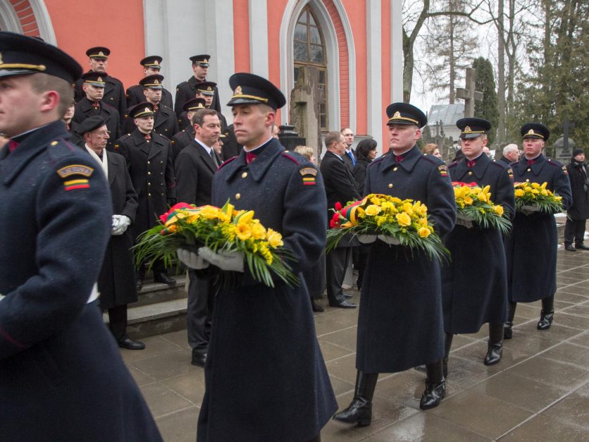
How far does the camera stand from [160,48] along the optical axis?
10.7 m

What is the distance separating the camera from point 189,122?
774 cm

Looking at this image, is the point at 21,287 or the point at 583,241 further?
the point at 583,241

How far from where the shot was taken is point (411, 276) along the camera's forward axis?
402cm

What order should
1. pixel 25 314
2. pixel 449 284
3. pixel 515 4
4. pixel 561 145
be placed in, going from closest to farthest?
1. pixel 25 314
2. pixel 449 284
3. pixel 561 145
4. pixel 515 4

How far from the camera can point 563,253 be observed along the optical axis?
11.9m

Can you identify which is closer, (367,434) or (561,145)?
(367,434)

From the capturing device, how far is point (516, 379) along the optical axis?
4.86m

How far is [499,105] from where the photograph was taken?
30.7m

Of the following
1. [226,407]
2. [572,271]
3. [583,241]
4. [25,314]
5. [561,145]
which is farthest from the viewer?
[561,145]

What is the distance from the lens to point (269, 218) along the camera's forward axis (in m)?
2.93

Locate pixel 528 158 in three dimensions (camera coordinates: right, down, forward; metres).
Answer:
(2.82, -0.75, 6.86)

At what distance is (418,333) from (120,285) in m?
2.93

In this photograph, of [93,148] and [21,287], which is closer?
[21,287]

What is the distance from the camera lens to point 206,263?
2.70 metres

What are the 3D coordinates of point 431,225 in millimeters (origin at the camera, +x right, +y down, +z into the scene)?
(954, 29, 3950)

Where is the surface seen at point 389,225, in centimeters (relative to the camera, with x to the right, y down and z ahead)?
(62, 3, 371)

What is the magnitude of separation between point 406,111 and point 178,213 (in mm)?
2183

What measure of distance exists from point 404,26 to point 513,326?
81.5 feet

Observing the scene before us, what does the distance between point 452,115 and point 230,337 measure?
59.1m

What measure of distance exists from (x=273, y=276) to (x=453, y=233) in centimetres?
290

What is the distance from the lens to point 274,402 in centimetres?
283

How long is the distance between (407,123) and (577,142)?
81.5 ft
